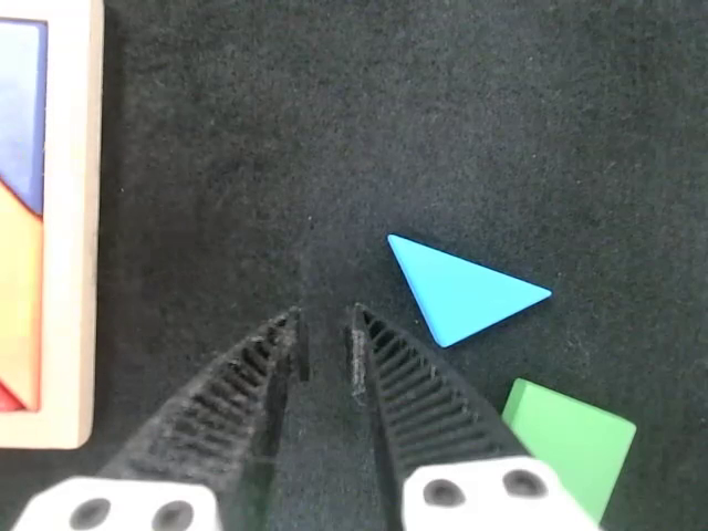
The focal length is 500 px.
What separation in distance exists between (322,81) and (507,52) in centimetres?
5.4

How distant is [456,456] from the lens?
8.5 cm

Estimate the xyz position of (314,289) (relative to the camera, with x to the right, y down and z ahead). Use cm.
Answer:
(-0.9, 0.9, 14.3)

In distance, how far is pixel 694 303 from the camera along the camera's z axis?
0.15 m

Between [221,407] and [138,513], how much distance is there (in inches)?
0.96

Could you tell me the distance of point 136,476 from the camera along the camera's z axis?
7.9 cm

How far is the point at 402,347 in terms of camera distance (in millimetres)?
116

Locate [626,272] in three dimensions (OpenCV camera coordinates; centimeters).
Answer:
(8.2, 0.4, 14.9)

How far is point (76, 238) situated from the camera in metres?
0.13

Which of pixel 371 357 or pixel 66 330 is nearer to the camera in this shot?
pixel 371 357

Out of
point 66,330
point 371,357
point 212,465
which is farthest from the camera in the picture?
point 66,330

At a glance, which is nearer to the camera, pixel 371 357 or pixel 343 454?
pixel 371 357

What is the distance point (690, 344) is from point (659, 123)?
0.07 meters

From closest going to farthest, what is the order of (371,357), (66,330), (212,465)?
(212,465), (371,357), (66,330)

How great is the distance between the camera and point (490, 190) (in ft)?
0.48

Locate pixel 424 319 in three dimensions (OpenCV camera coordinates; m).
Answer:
(0.022, 0.018, 0.145)

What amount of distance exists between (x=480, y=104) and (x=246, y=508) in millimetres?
119

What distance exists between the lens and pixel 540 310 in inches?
5.82

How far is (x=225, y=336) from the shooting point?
0.464ft

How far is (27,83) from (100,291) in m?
0.06

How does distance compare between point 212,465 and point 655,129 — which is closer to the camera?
point 212,465

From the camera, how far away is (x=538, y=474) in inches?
3.08

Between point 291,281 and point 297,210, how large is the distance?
2.0cm
